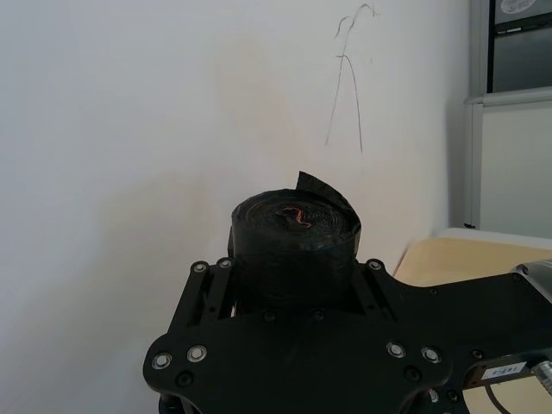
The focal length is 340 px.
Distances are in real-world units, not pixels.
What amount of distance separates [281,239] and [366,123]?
1.076 feet

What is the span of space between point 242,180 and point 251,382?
0.172m

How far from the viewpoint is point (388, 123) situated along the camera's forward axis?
1.538ft

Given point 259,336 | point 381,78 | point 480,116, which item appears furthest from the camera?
point 480,116

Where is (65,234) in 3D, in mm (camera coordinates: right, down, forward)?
(-100, 12, 160)

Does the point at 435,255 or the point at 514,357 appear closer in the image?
the point at 514,357

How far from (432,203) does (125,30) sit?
2.148ft

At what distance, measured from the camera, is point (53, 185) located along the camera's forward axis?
0.154 metres

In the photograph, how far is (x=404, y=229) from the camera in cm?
56.4

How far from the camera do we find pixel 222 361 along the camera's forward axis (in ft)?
0.340

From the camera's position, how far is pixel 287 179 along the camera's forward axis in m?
0.297

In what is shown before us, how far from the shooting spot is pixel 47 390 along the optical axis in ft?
0.523

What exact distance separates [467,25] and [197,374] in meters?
1.012

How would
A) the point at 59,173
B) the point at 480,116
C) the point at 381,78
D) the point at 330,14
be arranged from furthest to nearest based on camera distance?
the point at 480,116 > the point at 381,78 > the point at 330,14 > the point at 59,173

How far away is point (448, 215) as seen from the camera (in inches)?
32.18

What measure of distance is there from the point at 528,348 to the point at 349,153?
0.285 metres

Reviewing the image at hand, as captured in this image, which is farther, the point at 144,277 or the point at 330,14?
the point at 330,14

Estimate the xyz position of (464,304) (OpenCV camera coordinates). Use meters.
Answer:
(0.082, 0.041, 0.146)

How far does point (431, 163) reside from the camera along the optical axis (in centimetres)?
65.8

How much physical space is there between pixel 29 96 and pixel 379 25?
0.406 meters

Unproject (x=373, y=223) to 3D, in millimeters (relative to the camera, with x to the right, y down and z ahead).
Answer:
(133, 21, 457)

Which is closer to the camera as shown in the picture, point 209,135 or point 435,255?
point 209,135

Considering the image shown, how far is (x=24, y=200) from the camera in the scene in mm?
146
